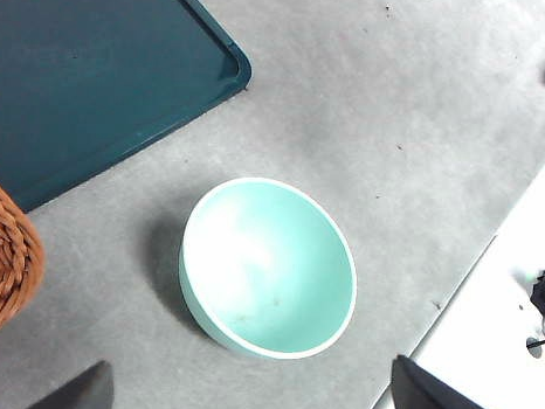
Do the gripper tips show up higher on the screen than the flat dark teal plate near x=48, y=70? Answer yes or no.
no
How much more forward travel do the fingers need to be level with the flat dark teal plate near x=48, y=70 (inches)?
roughly 11.4 in
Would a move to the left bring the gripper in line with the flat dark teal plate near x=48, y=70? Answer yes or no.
yes
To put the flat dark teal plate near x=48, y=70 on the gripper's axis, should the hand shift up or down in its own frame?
up
